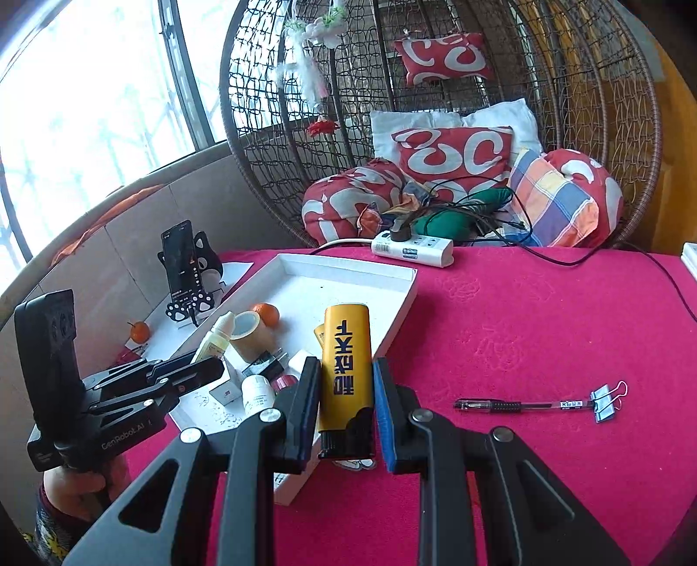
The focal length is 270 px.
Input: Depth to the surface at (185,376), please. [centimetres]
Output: approx. 16.1 cm
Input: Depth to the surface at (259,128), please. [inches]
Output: approx. 22.4 in
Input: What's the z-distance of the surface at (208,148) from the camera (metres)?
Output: approx. 0.631 m
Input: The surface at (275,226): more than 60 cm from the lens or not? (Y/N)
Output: Y
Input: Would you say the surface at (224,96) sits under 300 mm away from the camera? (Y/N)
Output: N
